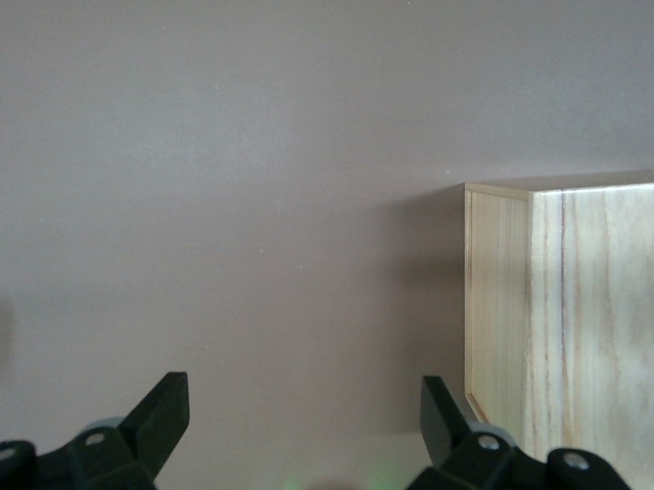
- Compute the depth of the spot at [286, 439] in camera coordinates. [centimetres] Digits only.
= 67.1
- How far into the scene is the spot at [135, 118], counting from the camera, in centimetres? Digits only.
= 57.2
- Give me the range from the camera to the spot at [160, 428]. [centimetres] Digits only.
= 12.6
- Camera distance of the spot at [431, 317], in centimetres? Digits only.
= 62.1
